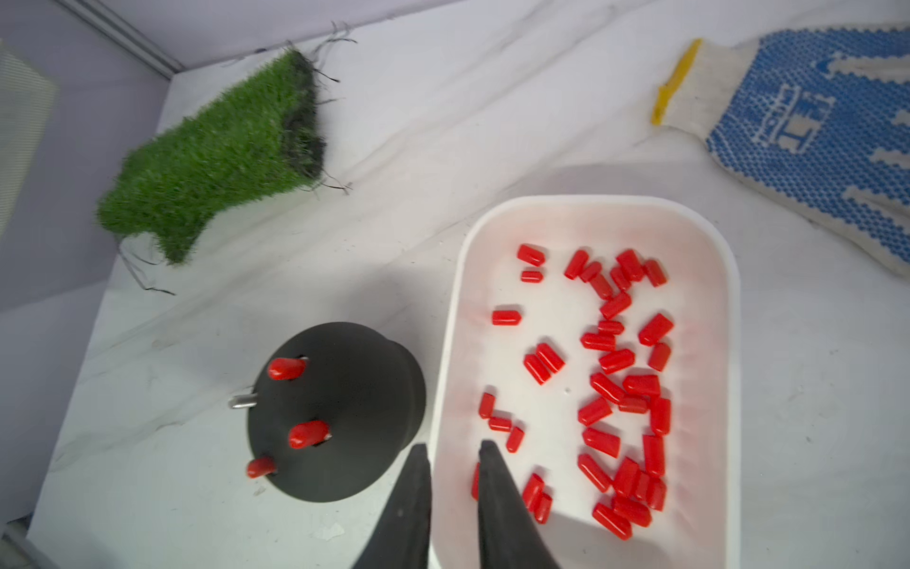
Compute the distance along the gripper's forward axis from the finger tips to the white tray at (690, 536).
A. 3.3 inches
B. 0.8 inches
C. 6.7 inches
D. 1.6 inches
D.
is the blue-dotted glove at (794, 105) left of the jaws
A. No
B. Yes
A.
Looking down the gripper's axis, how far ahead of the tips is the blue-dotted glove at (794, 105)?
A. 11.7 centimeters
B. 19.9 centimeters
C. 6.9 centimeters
B.
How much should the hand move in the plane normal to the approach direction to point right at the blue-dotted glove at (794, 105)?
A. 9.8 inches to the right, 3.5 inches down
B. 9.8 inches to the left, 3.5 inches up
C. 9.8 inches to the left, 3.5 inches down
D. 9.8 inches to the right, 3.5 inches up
D.
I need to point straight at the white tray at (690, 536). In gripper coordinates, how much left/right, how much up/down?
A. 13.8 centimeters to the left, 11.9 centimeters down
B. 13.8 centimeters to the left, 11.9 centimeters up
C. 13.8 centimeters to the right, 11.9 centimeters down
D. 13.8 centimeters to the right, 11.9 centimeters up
C.
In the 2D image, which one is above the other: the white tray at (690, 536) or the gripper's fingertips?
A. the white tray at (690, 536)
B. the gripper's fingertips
B.
